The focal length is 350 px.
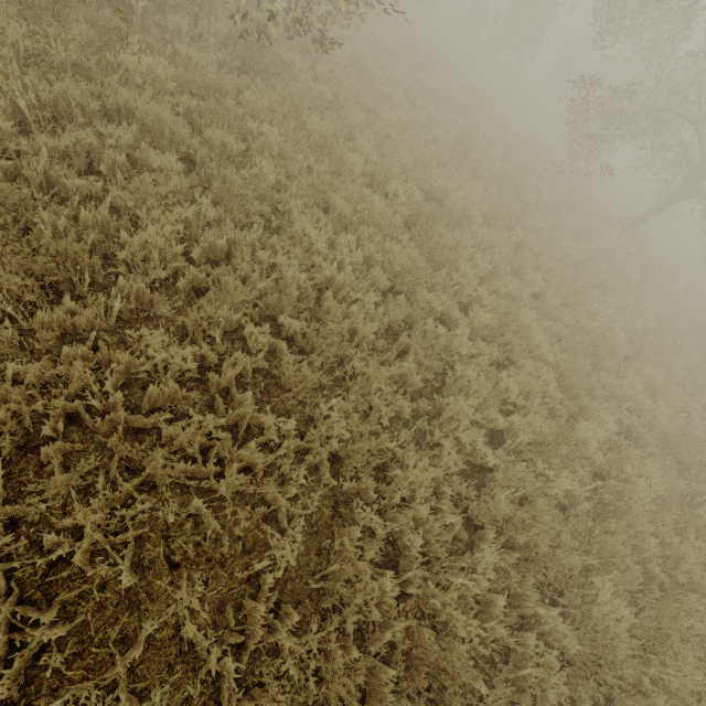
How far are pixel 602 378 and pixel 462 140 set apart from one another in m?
7.94

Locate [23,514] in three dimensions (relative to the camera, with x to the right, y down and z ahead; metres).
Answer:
(-2.36, 1.16, 2.53)

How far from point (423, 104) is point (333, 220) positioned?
7445 millimetres

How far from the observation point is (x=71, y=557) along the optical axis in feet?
8.30

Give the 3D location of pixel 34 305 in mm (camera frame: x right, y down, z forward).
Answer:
(-2976, -449, 3301)

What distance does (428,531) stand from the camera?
3633 mm

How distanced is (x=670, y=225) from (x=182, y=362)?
1154 inches

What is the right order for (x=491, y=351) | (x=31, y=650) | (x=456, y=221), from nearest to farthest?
(x=31, y=650), (x=491, y=351), (x=456, y=221)

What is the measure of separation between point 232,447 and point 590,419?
19.5ft

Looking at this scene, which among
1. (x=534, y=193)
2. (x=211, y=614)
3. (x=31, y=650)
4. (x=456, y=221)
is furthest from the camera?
(x=534, y=193)

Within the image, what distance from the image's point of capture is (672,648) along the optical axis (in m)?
4.25

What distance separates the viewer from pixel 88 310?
10.7 feet

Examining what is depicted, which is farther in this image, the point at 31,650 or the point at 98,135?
the point at 98,135

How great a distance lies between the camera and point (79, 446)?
2783 millimetres

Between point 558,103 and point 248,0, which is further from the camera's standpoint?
point 558,103

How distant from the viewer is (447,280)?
623 centimetres

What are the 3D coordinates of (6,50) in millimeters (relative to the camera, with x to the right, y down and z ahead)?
(-4062, -3545, 4133)

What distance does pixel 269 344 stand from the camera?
4145 mm

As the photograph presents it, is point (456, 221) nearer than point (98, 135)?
No

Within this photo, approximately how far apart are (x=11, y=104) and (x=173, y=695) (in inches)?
244

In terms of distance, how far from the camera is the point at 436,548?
3.49 m

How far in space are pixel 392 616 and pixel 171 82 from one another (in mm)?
7386

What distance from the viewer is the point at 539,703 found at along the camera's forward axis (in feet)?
11.3
